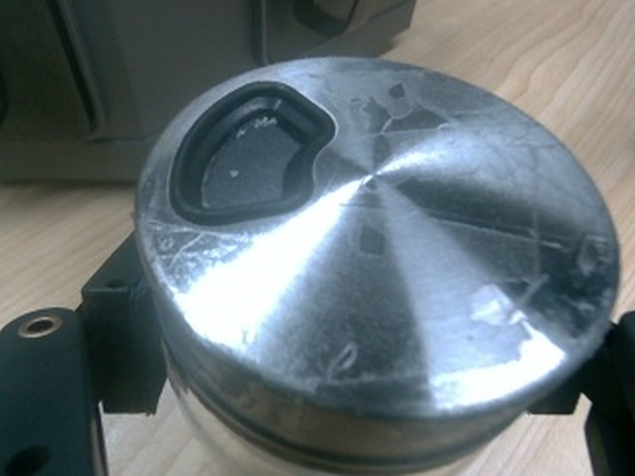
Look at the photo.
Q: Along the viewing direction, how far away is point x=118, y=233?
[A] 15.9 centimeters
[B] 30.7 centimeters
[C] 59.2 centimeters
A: A
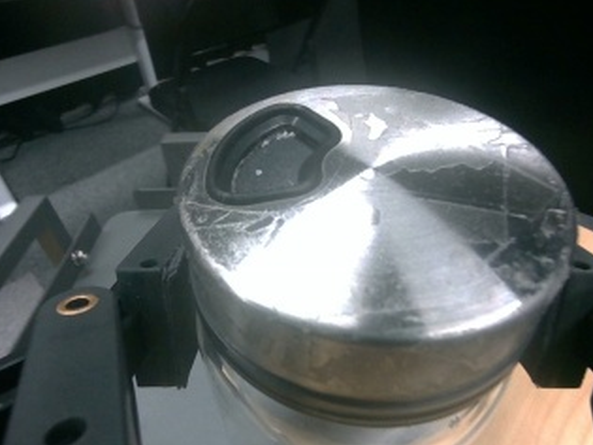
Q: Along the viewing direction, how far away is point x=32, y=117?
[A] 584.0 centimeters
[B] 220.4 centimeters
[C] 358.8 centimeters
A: B
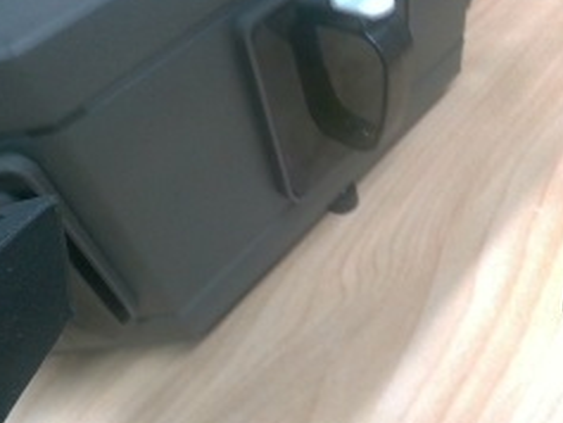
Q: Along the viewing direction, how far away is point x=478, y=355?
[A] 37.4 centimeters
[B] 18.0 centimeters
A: B
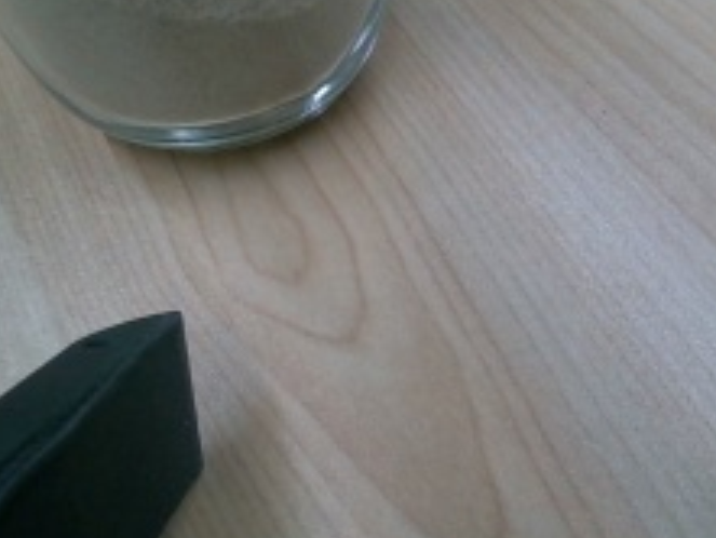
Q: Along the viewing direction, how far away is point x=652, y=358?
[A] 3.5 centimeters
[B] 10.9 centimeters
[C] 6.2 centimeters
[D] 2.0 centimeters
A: B
